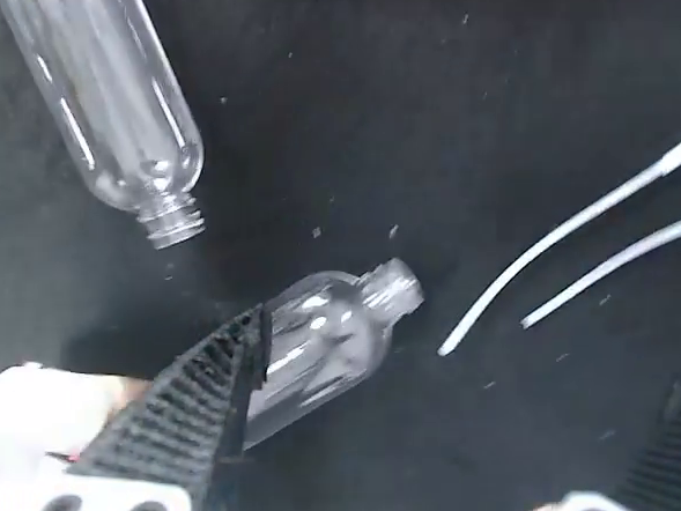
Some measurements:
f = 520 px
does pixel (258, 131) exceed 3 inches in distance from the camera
Yep
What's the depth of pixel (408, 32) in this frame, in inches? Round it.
7
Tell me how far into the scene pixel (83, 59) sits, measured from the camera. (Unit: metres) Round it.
0.16
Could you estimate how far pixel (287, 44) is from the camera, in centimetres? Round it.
18
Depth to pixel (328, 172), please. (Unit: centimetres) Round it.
19
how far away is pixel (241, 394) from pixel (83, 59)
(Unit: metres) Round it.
0.12
